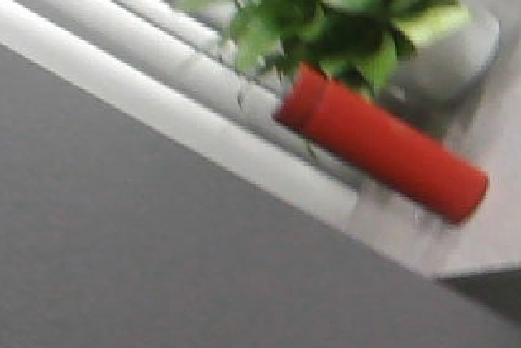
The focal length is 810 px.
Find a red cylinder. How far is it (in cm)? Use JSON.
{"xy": [384, 146], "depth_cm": 77.3}
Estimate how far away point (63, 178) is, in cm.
46.3
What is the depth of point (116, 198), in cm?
47.0
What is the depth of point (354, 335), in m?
0.483
